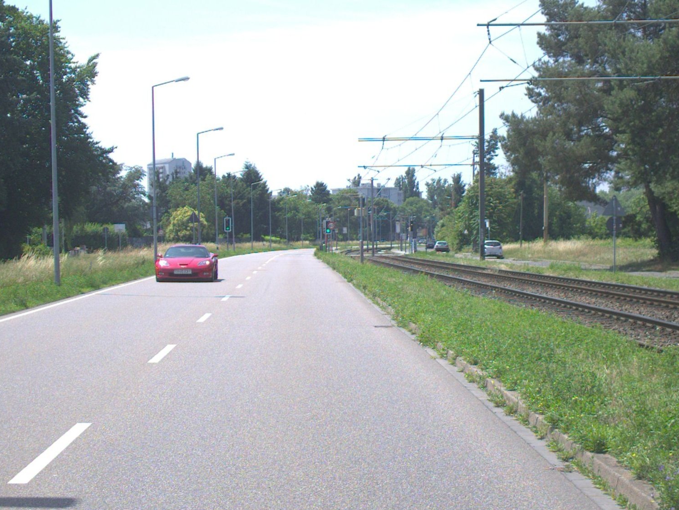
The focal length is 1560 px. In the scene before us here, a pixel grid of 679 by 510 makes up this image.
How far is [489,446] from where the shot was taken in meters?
11.4

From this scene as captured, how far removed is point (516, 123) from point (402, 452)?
6970cm

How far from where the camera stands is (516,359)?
652 inches

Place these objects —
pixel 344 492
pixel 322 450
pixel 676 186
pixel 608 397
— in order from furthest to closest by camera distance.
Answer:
pixel 676 186
pixel 608 397
pixel 322 450
pixel 344 492

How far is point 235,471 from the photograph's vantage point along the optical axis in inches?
401

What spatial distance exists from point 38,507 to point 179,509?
818 mm

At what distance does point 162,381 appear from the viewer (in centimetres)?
1633

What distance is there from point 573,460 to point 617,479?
3.54 ft

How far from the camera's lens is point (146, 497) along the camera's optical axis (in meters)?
9.05

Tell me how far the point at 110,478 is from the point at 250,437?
204 cm

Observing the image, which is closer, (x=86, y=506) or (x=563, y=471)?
(x=86, y=506)

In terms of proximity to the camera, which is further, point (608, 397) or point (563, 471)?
point (608, 397)

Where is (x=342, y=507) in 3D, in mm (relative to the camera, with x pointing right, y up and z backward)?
(18, -1415, -8801)

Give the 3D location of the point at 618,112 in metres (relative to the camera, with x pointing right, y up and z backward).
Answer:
(13.50, 6.86, -75.61)

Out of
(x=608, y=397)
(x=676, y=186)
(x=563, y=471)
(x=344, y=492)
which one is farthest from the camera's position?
(x=676, y=186)

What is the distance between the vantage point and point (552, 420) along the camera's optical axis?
39.8 ft

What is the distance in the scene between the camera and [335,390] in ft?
50.9

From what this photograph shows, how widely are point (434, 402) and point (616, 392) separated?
7.24ft

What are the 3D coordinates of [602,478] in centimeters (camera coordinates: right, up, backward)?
(163, -138, -969)

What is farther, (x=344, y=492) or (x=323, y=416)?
(x=323, y=416)

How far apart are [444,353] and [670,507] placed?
12480 mm

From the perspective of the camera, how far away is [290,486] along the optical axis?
31.4 ft

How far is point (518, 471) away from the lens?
10.3 metres
